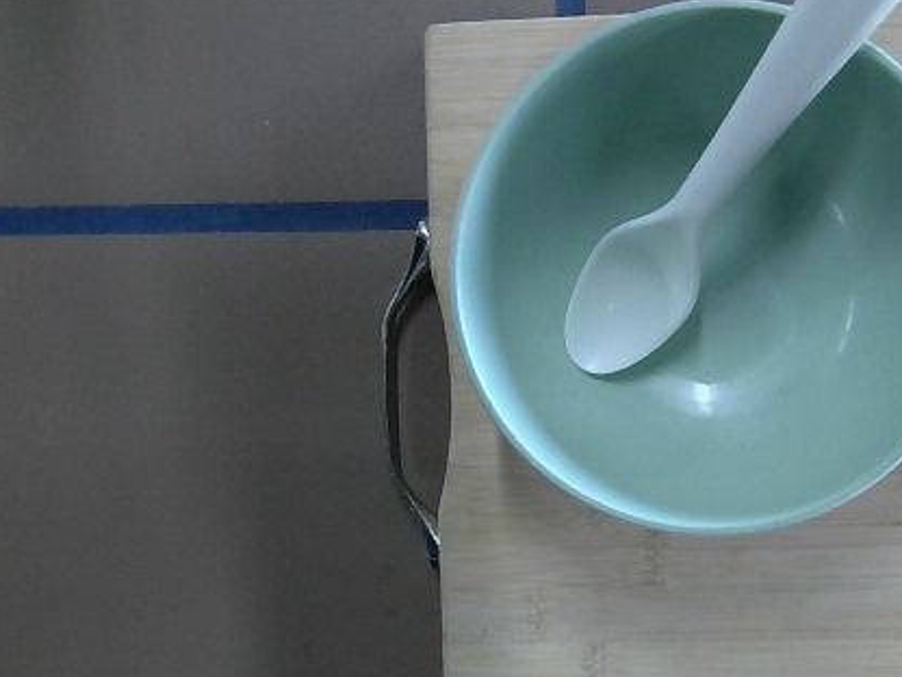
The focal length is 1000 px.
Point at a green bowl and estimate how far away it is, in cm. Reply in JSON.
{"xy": [835, 352], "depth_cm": 29.2}
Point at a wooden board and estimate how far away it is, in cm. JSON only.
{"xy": [664, 656], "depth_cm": 33.3}
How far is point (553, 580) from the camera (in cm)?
33.4
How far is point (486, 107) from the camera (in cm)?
32.8
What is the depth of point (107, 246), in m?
0.354
